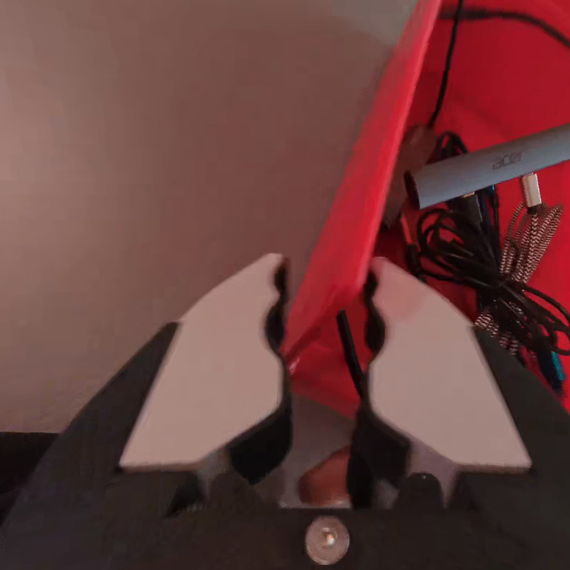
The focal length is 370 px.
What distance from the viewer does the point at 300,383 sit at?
0.536 feet

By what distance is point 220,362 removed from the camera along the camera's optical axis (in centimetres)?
8.4

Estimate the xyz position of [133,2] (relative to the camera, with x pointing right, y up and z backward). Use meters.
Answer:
(-0.082, 0.159, -0.219)

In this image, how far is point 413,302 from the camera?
3.87 inches

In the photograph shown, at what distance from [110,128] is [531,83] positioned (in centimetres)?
28.7

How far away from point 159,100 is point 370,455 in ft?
0.665

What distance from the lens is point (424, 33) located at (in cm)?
13.0

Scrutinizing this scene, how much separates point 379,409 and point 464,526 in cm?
2.4

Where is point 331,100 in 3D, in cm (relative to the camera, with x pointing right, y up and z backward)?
(3.3, 12.3, -24.6)

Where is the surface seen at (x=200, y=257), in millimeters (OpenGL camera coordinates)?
(-39, 14, -185)

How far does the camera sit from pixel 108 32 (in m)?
0.208

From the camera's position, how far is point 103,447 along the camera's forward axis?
6.9cm

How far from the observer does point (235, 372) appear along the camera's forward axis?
0.082 m

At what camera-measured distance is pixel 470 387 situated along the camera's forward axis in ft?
0.240

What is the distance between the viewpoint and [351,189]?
0.499 ft

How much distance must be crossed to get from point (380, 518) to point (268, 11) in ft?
0.972
